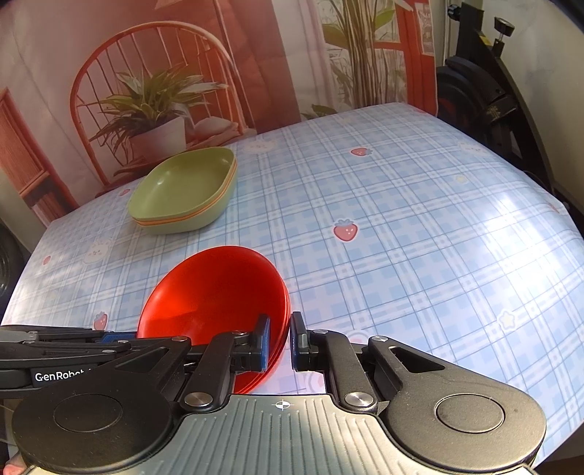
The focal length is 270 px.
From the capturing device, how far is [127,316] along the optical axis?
0.891ft

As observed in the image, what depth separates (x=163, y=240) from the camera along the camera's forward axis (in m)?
0.343

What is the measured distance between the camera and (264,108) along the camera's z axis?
1.899 ft

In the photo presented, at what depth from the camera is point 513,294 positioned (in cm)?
18.1

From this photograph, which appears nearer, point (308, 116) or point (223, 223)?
point (223, 223)

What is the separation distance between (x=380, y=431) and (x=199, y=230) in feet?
1.067

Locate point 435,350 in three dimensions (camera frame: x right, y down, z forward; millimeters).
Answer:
(121, 74, 179)

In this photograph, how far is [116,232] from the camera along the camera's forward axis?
0.393m

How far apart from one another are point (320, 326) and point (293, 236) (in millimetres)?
108

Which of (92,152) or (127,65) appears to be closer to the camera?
(127,65)

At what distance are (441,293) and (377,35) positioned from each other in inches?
23.48

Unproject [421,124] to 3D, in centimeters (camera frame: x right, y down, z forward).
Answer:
(24.9, -23.2, 39.6)

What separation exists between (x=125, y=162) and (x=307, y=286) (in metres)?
0.604

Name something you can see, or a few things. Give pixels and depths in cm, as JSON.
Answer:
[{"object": "checked tablecloth", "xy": [402, 219], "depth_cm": 26.8}, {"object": "stacked red bowls", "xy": [215, 292], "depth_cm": 19.3}]

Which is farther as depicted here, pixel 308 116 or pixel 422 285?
pixel 308 116

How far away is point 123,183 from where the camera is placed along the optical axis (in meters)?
0.633

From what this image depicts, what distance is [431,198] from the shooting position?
27.7 cm

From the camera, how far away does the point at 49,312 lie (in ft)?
1.019
